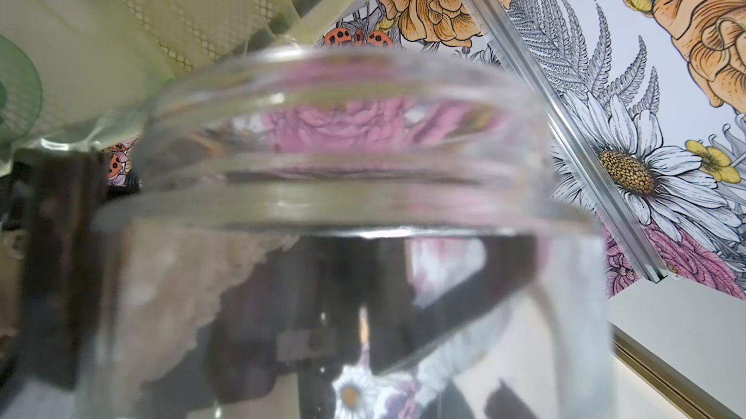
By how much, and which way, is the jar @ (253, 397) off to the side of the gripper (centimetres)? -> left 1.7 cm
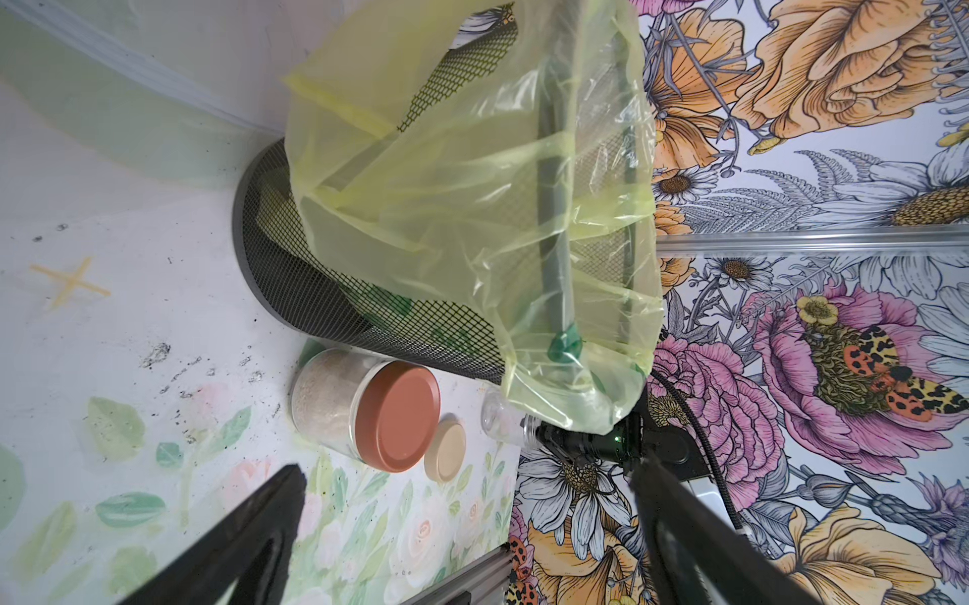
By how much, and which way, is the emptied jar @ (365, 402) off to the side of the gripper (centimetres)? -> left 8.4 cm
